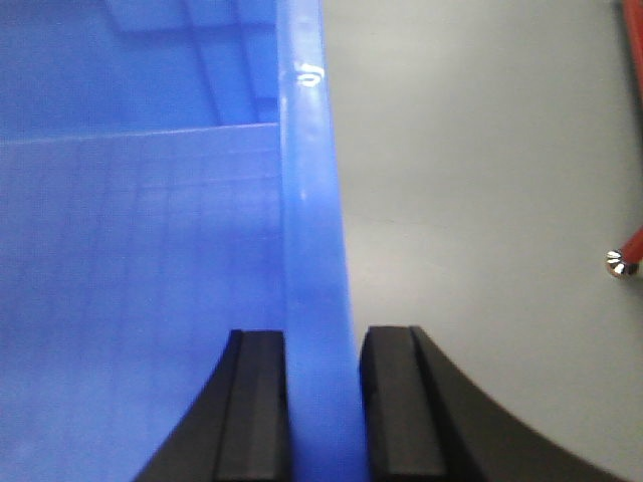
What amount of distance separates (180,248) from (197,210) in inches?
2.14

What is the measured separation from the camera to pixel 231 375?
0.102m

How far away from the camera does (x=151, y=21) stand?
27.5 centimetres

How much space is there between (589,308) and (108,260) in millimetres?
1142

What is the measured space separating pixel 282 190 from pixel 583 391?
1129 millimetres

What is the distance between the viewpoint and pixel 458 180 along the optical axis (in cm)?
129.1

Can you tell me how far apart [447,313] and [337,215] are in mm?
1063

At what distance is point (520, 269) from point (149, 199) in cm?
104.1

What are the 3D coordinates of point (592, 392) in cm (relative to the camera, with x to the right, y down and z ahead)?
(58.3, 35.6, 106.4)

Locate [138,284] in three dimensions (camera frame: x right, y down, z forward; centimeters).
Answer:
(-10.8, 3.5, 29.8)

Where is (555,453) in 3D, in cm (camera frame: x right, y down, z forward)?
(3.5, 3.3, 7.3)

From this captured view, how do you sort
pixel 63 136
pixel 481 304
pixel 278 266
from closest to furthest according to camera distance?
1. pixel 278 266
2. pixel 63 136
3. pixel 481 304

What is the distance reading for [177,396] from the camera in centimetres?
27.0

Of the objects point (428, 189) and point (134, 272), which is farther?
point (428, 189)

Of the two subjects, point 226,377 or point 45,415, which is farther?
point 45,415

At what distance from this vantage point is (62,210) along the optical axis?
0.413 m

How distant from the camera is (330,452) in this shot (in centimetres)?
10.3

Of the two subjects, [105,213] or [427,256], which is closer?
[105,213]

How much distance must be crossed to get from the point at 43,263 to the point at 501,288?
41.43 inches

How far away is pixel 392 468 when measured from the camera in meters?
0.082

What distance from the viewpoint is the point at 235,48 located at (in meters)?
0.296

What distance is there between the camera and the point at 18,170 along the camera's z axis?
1.524ft

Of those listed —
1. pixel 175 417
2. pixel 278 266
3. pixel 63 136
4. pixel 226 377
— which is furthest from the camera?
pixel 63 136
